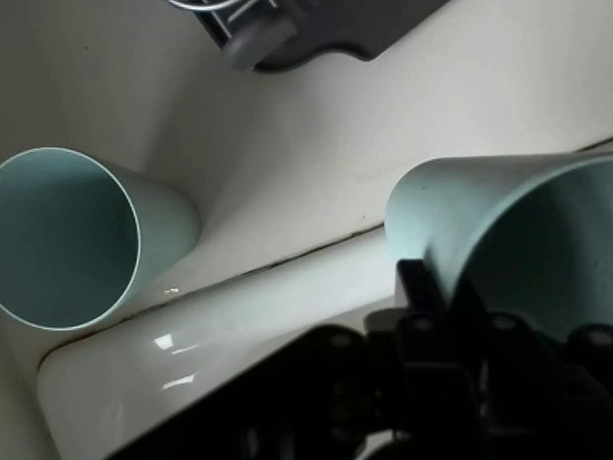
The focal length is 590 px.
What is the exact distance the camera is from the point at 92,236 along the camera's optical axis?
37.5cm

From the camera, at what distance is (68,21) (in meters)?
0.412

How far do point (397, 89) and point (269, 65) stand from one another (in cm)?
8.4

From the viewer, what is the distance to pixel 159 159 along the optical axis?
1.340 ft

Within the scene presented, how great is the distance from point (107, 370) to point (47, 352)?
51 millimetres

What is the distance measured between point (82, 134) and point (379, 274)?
0.229 meters

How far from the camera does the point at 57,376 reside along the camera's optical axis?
1.418 ft

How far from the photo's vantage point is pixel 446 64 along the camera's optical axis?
0.370 meters

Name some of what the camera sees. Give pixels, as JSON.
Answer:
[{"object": "dish rack", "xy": [287, 14]}]

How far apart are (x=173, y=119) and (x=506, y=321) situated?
323 millimetres

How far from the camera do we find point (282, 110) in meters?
0.391

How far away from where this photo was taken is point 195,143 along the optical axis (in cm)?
40.3

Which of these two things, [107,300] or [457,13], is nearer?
[107,300]

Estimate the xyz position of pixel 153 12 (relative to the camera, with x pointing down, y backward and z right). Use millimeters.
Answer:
(-147, -401, -103)

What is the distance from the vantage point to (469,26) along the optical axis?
1.199ft

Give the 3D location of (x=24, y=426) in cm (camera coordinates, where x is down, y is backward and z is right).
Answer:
(14.2, -43.2, -20.4)

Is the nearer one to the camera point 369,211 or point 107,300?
point 107,300
